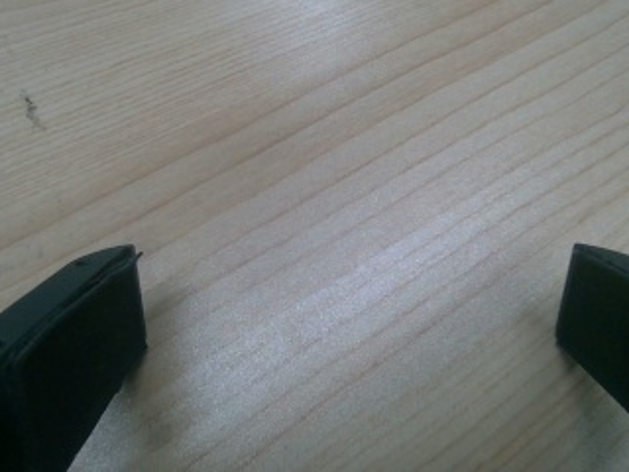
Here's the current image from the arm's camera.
### Would you say the pale wood counter at [311, 148] lies more than 7.9 cm from where the camera is?
[A] Yes
[B] No
[A]

### Would you say the spot at pixel [592, 42] or the spot at pixel [626, 370] is farther from the camera?
[A] the spot at pixel [626, 370]
[B] the spot at pixel [592, 42]
[B]

### The pale wood counter at [311, 148] from the spot at pixel [596, 205], distance?
[A] 7.8 cm
[B] 46.3 cm
[C] 14.1 cm
[D] 25.6 cm
[A]

